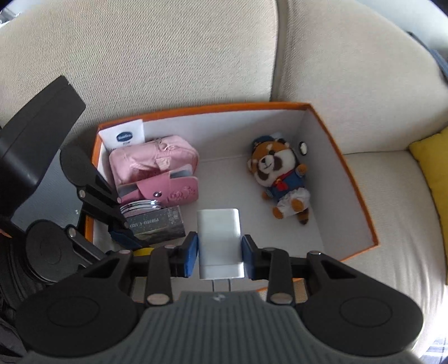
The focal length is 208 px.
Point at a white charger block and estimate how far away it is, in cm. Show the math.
Position in the image: (219, 238)
Endpoints: (218, 208), (222, 279)
Span in pixels = √((222 − 218)² + (279 − 208)²) = 71 px
Real span ≈ 4.4 cm
Depth = focal length × real span ÷ span in pixels = 208 × 4.4 ÷ 71 = 12.9 cm
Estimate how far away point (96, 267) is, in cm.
6.6
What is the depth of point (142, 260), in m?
0.083
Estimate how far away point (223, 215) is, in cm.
12.9
